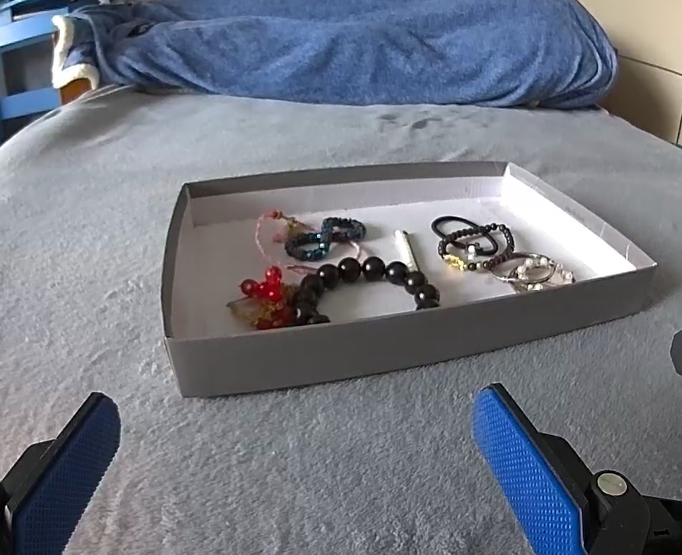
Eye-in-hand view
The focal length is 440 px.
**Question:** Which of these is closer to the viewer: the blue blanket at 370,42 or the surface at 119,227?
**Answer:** surface at 119,227

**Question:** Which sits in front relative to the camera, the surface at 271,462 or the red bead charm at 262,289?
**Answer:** surface at 271,462

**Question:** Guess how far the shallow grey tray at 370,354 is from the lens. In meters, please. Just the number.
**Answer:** 0.194

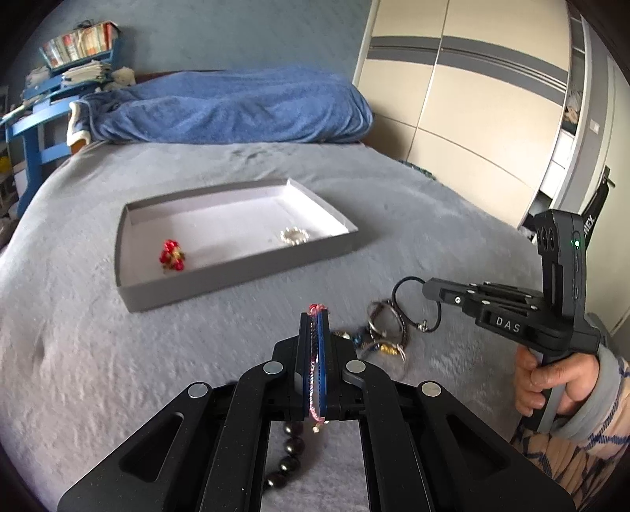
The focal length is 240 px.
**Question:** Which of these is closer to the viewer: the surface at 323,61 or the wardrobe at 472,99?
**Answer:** wardrobe at 472,99

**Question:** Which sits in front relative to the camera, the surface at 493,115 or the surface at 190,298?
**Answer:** surface at 190,298

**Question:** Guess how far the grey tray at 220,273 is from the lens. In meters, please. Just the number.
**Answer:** 0.222

